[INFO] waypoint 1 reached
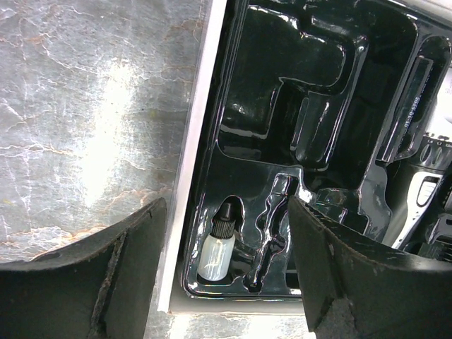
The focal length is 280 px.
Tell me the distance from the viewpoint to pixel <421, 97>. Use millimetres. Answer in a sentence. The camera is 170 millimeters from pixel <421, 97>.
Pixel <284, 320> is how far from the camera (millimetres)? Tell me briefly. 277 millimeters from the camera.
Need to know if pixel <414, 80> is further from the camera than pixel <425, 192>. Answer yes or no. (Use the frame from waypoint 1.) no
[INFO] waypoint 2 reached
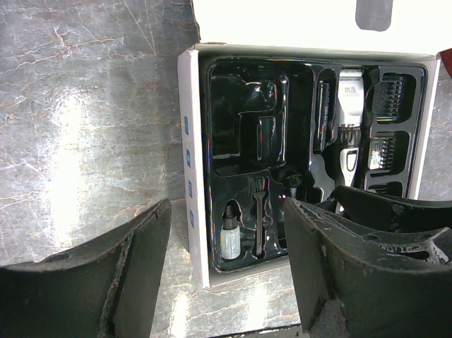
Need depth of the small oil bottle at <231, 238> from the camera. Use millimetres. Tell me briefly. 259 millimeters.
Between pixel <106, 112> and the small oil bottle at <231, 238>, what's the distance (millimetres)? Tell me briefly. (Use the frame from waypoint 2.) About 160 millimeters apart.
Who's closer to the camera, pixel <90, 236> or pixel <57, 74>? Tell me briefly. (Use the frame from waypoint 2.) Closer: pixel <57, 74>
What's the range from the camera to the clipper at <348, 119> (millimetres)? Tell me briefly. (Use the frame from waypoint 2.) Approximately 282 millimeters.
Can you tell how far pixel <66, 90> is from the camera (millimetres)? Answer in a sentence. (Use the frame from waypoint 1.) It's roughly 173 millimeters from the lens.
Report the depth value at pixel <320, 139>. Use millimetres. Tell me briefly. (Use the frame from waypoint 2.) Around 274 millimeters.
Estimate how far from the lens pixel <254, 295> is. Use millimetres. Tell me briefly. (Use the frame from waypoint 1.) About 186 millimeters.
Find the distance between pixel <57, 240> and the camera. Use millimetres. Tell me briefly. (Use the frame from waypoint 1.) Depth: 203 millimeters.
